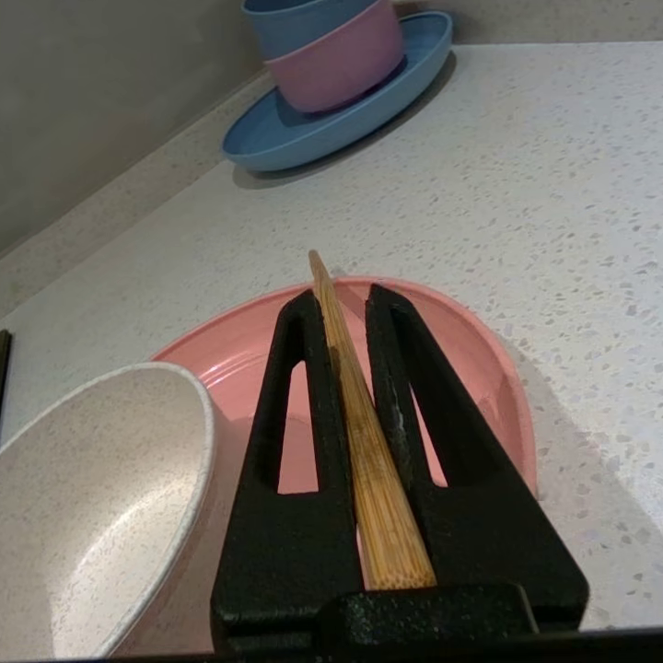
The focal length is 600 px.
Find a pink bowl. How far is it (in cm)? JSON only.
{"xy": [325, 72], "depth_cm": 40.5}
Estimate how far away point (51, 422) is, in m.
0.20
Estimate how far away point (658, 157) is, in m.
0.23
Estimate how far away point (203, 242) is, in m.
0.42
